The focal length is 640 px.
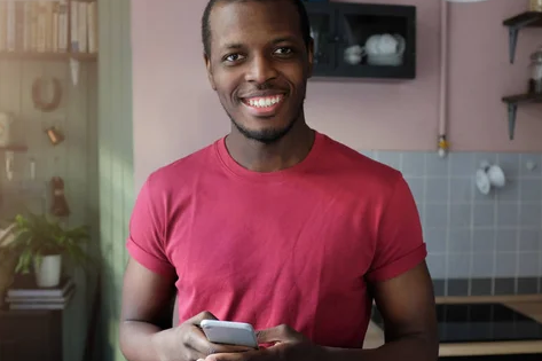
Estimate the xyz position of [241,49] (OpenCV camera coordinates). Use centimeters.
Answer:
(-5, -21, 103)

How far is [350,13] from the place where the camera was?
2.23m

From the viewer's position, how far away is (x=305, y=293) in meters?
1.02

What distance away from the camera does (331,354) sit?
38.5 inches

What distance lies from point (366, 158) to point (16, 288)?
216 centimetres

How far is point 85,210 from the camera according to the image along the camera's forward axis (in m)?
3.31

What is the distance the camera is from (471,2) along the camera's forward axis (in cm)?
245

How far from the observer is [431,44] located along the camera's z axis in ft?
8.03

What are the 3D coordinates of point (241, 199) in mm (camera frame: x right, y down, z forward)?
(-50, 33, 1079)

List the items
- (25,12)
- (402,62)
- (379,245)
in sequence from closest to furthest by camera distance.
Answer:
(379,245) < (402,62) < (25,12)

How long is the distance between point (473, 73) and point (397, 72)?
396 mm

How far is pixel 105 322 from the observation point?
3.17 meters

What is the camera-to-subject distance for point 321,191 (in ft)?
3.51

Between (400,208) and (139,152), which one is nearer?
(400,208)

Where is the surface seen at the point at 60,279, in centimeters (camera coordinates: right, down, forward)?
(-97, 45, 294)

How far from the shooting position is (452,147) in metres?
2.47

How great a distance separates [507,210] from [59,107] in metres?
2.20

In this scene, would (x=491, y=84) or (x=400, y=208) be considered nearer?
(x=400, y=208)

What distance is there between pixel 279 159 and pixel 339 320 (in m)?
0.29

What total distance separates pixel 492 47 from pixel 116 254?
1.67 metres

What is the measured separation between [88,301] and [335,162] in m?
2.54

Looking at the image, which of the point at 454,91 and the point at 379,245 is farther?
the point at 454,91

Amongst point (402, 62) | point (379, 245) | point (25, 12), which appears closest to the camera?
point (379, 245)
